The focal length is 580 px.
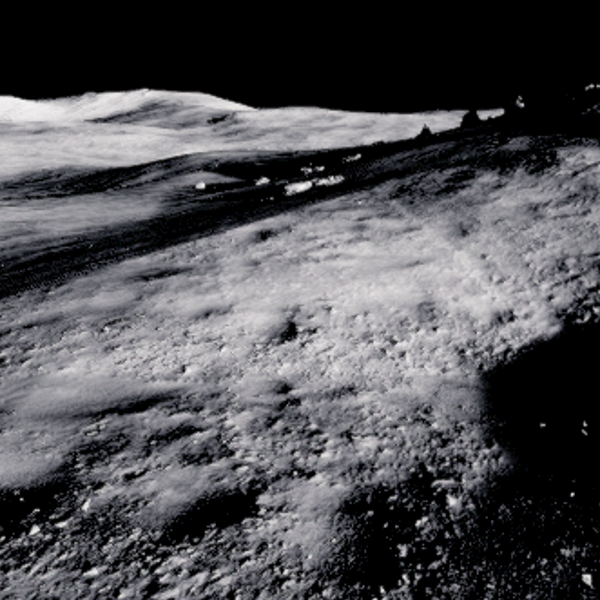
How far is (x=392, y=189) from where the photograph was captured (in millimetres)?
15554

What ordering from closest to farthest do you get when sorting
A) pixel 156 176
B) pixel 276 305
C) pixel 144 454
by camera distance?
pixel 144 454 < pixel 276 305 < pixel 156 176

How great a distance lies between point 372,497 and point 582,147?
1860 centimetres

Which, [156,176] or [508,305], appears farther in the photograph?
[156,176]

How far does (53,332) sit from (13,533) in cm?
393

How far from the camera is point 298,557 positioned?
3.36 meters

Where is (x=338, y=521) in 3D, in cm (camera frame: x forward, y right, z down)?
(372, 26, 138)

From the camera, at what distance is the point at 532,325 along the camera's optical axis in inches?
321

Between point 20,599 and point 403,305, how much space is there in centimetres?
611

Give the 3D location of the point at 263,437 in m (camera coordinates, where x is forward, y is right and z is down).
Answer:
(4.87, -0.26, 1.11)

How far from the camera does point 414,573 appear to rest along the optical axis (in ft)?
10.6

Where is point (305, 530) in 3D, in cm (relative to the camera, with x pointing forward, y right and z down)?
(362, 6, 139)

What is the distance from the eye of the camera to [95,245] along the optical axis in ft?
44.9

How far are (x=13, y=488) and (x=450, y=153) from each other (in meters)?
21.1

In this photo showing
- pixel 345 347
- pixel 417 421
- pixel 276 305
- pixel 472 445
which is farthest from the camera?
pixel 276 305

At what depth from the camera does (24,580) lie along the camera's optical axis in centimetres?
314

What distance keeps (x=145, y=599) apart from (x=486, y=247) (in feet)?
30.1

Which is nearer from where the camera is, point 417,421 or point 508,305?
point 417,421

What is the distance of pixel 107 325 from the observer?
7.27 meters

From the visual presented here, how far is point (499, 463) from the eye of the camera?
4594 mm

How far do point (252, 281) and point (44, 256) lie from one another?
6.34 meters

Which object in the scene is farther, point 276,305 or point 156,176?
point 156,176

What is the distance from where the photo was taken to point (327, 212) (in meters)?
13.1
